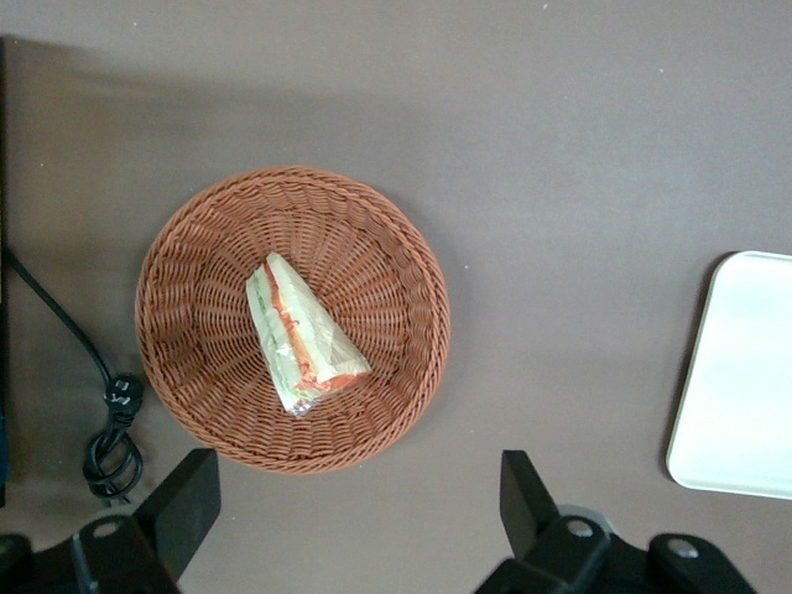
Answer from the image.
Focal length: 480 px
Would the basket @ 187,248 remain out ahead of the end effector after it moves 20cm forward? Yes.
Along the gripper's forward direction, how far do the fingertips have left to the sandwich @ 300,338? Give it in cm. ~23.6cm.
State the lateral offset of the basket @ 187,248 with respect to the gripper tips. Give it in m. Left by 0.184m.
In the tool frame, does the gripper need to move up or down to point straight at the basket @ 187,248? Up.
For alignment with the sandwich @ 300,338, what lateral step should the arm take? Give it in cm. Left by 6.9cm.
